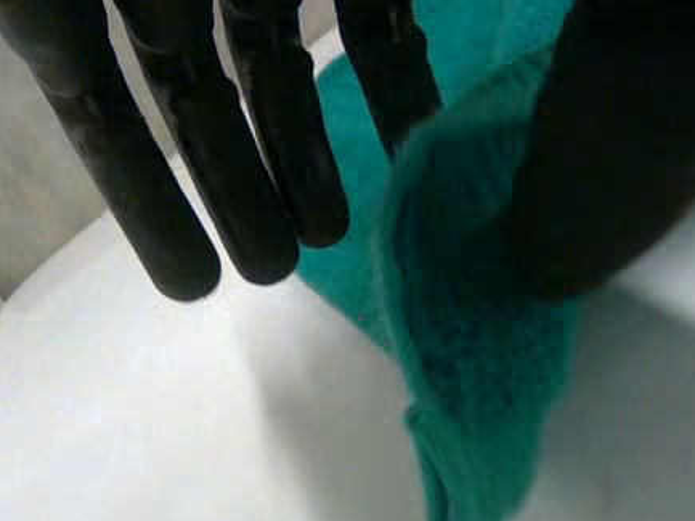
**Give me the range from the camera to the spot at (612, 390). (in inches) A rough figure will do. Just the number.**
5

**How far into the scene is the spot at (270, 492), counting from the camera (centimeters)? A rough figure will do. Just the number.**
16

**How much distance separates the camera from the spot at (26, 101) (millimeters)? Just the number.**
580

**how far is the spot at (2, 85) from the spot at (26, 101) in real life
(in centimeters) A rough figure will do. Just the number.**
2

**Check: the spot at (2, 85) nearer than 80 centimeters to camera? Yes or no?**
yes

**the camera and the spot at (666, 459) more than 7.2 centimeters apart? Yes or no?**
yes

